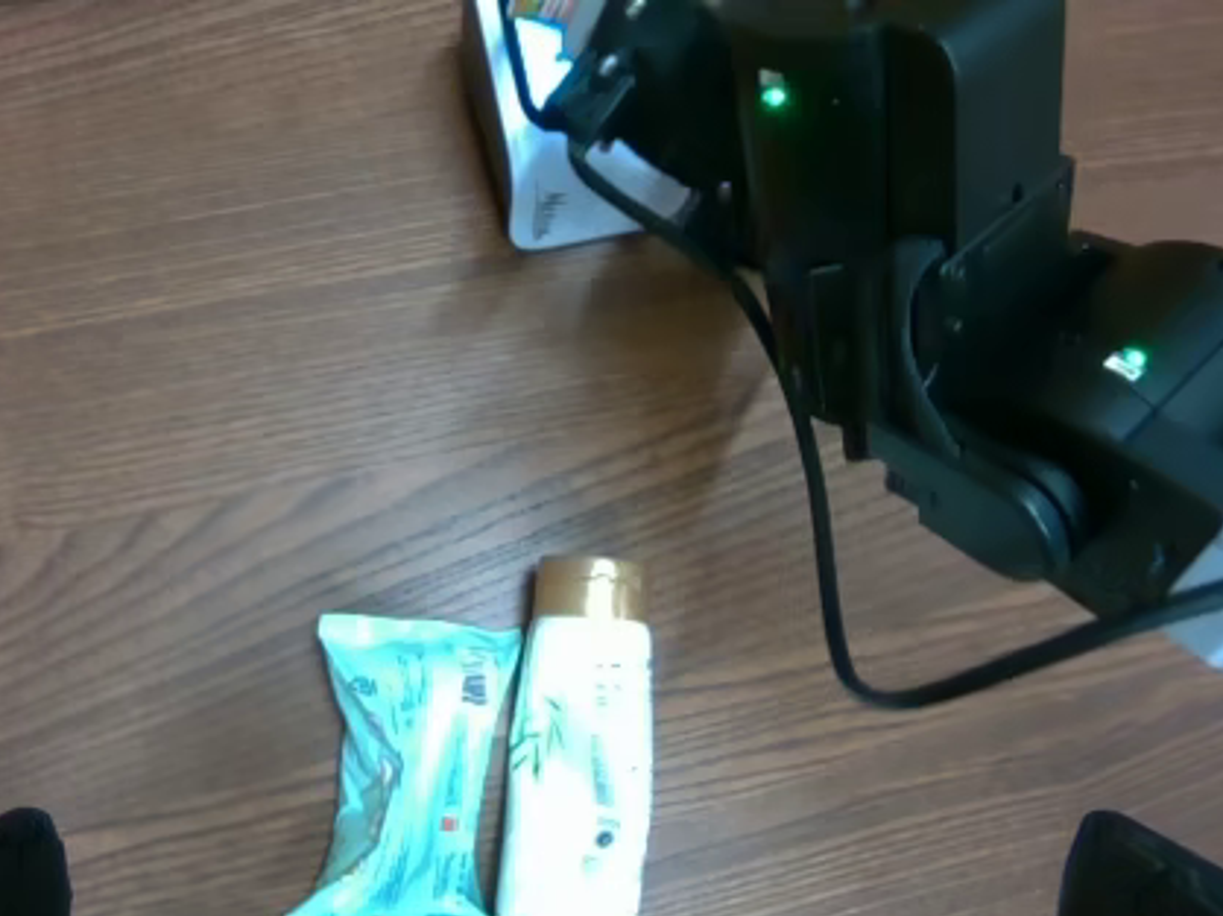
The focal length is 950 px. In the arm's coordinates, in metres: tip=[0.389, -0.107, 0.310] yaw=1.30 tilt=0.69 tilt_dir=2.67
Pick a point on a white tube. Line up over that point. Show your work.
White tube: at (580, 718)
Where the gripper would land: (424, 775)
Error right in the image: about 0.058 m
Error up in the image: about 0.022 m
Image right, in the arm's axes = (cos(yaw), sin(yaw)) = (cos(1.30), sin(1.30)) = (0.267, 0.964)
Image up, in the arm's axes = (-sin(yaw), cos(yaw)) = (-0.964, 0.267)
Move = error right * image right + error up * image up = 0.058 * (0.267, 0.964) + 0.022 * (-0.964, 0.267) = (-0.006, 0.062) m
New position = tip + move = (0.389, -0.107) + (-0.006, 0.062) = (0.383, -0.045) m
Distance to move = sqrt((-0.006)^2 + 0.062^2) = 0.062 m
Already lined up (within 0.02 m)? 0.062 >= 0.02, so no
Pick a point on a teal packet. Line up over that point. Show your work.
Teal packet: at (416, 671)
Where the gripper would land: (424, 775)
Error right in the image: about -0.005 m
Error up in the image: about 0.040 m
Image right, in the arm's axes = (cos(yaw), sin(yaw)) = (cos(1.30), sin(1.30)) = (0.267, 0.964)
Image up, in the arm's axes = (-sin(yaw), cos(yaw)) = (-0.964, 0.267)
Move = error right * image right + error up * image up = -0.005 * (0.267, 0.964) + 0.040 * (-0.964, 0.267) = (-0.040, 0.006) m
New position = tip + move = (0.389, -0.107) + (-0.040, 0.006) = (0.349, -0.101) m
Distance to move = sqrt((-0.040)^2 + 0.006^2) = 0.040 m
Already lined up (within 0.02 m)? 0.040 >= 0.02, so no
